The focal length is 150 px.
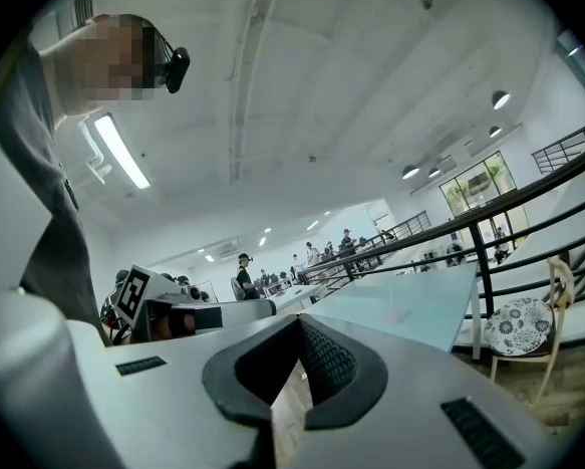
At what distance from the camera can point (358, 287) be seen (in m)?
1.328

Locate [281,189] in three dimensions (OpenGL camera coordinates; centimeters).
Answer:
(-27.3, 110.1, -361.0)

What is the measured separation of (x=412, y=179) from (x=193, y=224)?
8.547 m

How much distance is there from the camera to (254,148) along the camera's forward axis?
285.8 centimetres

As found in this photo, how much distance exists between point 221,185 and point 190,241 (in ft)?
4.486

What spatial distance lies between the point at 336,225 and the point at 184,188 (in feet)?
17.189

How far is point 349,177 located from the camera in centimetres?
446.7

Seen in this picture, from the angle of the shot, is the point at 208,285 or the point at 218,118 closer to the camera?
the point at 218,118

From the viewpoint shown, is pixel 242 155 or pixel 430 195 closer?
pixel 242 155

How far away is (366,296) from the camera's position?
1028mm

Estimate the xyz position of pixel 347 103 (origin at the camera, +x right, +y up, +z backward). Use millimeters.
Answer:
(1096, 2693, -2441)

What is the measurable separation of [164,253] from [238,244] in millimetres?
3760

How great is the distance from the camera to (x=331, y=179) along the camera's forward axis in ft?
13.766

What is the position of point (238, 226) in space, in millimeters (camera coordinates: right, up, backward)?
(-1144, 172, -3110)

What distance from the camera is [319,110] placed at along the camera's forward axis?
2.492 metres

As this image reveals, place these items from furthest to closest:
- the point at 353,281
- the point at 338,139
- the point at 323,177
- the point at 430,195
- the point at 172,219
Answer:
the point at 430,195 > the point at 323,177 > the point at 338,139 > the point at 172,219 > the point at 353,281

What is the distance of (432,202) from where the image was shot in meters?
5.113

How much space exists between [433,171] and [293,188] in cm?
576.8

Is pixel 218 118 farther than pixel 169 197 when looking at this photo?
No

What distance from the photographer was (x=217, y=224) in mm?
2963

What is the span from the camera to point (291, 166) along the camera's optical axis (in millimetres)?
3817

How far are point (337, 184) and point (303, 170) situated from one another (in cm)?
111.3

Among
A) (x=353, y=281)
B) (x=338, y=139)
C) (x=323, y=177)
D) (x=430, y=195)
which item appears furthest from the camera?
(x=430, y=195)
